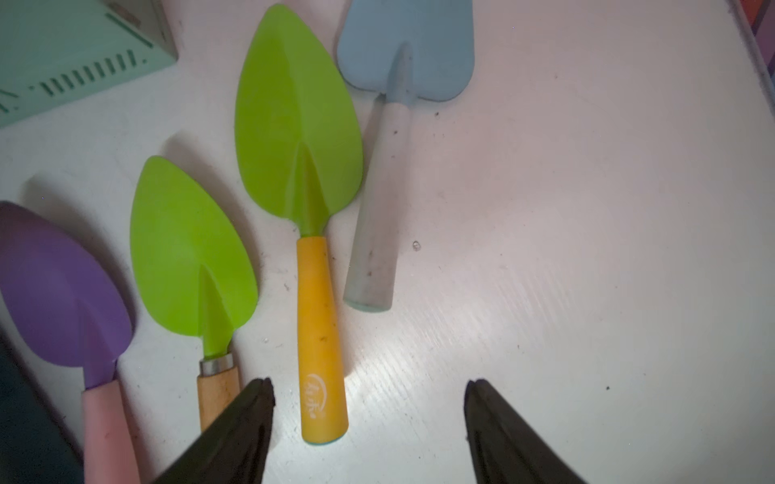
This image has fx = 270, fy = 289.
Q1. Which lies nearer to the arm's fingertips, the pale blue shovel near 401,55 or the yellow-handled green shovel near 321,334?
[A] the pale blue shovel
[B] the yellow-handled green shovel
A1. B

Q2. You're looking through the wrist camera. How would you move to aim straight at the wooden-handled green shovel near 187,247?
[A] left: 11.7 centimetres, up: 0.9 centimetres
[B] right: 11.7 centimetres, up: 0.9 centimetres
A2. A

Q3. Is the purple shovel near 58,290 inside 50 centimetres of the manipulator's finger tips?
[A] Yes
[B] No
A3. A

Q4. Quick check: fingertips to the wooden-handled green shovel near 187,247, along the approach axis, how far?
[A] 14.6 centimetres
[B] 8.6 centimetres
A4. B

